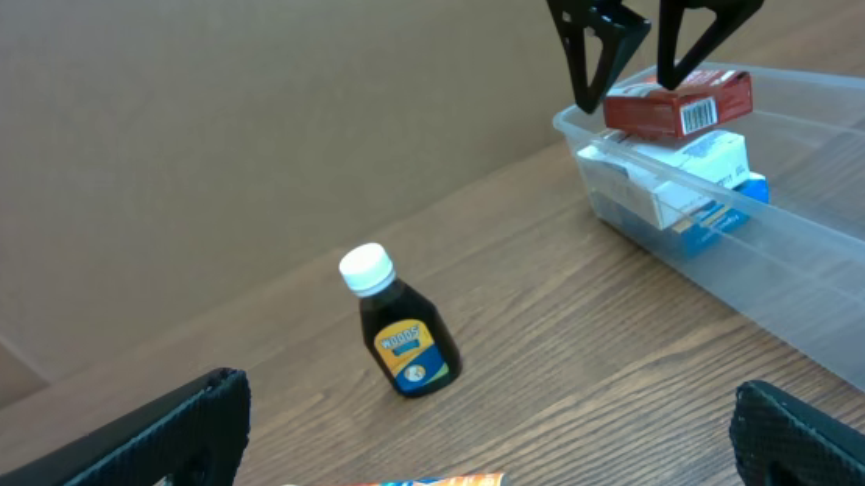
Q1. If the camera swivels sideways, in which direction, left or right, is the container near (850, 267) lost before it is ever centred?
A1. left

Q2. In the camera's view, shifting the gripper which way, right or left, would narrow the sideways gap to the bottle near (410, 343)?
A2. left

